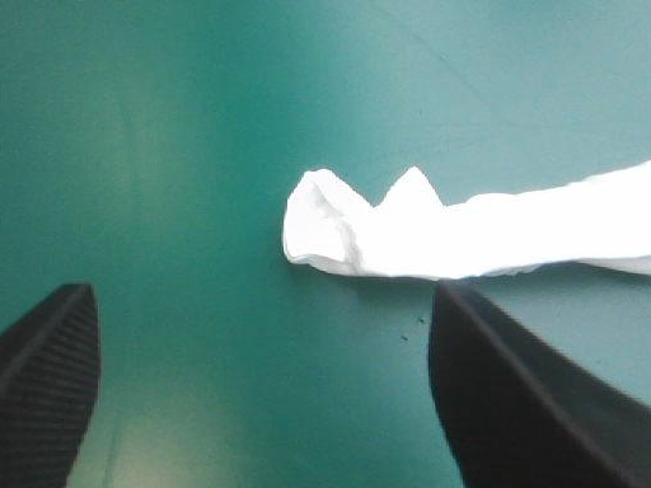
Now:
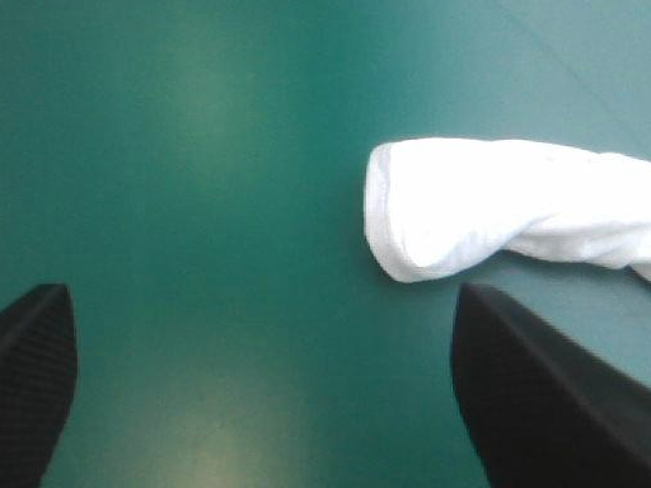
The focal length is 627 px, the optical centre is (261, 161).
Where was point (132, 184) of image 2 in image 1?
[133, 146]
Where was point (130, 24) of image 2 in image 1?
[124, 30]
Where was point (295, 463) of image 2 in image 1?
[269, 323]
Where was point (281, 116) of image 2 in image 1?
[246, 91]
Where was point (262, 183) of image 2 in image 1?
[235, 138]
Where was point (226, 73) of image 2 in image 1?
[203, 62]
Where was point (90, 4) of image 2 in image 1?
[90, 16]
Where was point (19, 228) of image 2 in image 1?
[40, 184]
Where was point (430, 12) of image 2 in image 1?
[348, 17]
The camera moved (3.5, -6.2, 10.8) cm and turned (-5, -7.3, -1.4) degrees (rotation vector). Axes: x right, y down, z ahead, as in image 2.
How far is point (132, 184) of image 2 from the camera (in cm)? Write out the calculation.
In image 1: (133, 146)
Lens distortion: small
With the camera's turn undone = (133, 146) rotated by (5, 7.3, 1.4) degrees = (215, 90)
Parallax in y = 90 - 184 = -94 px
Pixels from centre = 90 - 161 = -71 px
Depth = (focal length * move down - pixels from centre * move ahead) / parallax = (627 * (-6.2) - (-71) * 10.8) / (-94) = (-3887.4 - (-766.8)) / (-94) = -3120.6 / (-94) = 33.2 cm
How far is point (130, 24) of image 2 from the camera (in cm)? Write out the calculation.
In image 1: (124, 30)
Lens distortion: small
With the camera's turn undone = (124, 30) rotated by (5, 7.3, 1.4) degrees = (208, -28)
Parallax in x = 208 - 130 = 78 px
Pixels from centre = 208 - 261 = -53 px
Depth = (focal length * move right - pixels from centre * move ahead) / parallax = (627 * 3.5 - (-53) * 10.8) / 78 = (2194.5 - (-572.4)) / 78 = 2766.9 / 78 = 35.5 cm
